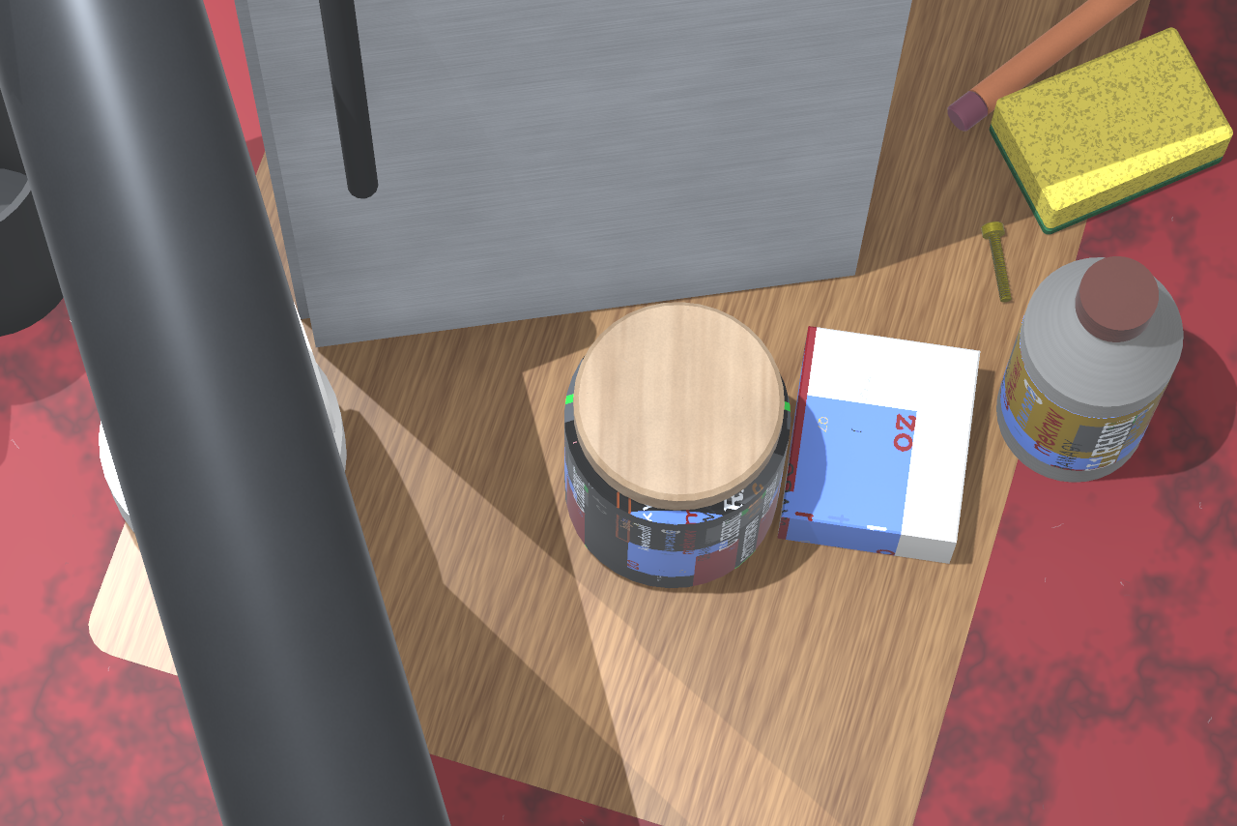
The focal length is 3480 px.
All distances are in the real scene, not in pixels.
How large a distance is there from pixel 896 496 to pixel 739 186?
14.5 cm

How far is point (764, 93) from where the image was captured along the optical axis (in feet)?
4.155

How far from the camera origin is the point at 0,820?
1.376m

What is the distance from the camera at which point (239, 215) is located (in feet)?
2.960

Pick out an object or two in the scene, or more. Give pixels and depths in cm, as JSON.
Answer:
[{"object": "jar", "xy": [675, 444], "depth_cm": 131.4}, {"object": "bolt", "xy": [999, 265], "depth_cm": 145.3}]

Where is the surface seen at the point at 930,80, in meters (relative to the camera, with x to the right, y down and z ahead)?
(0.133, -0.142, 1.488)

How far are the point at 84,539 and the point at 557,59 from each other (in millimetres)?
331

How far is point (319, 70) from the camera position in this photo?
1193 mm

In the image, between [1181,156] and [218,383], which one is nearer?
[218,383]

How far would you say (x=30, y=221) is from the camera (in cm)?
136.8

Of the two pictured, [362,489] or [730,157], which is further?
[362,489]

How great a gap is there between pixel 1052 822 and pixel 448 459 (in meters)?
0.285

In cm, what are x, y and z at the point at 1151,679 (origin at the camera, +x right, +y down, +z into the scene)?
(21.5, 10.7, 140.2)

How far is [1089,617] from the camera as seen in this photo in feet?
4.625

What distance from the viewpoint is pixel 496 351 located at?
1444 mm

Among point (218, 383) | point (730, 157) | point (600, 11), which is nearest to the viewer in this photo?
point (218, 383)

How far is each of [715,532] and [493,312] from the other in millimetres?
154

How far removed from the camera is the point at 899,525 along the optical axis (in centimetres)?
138.9
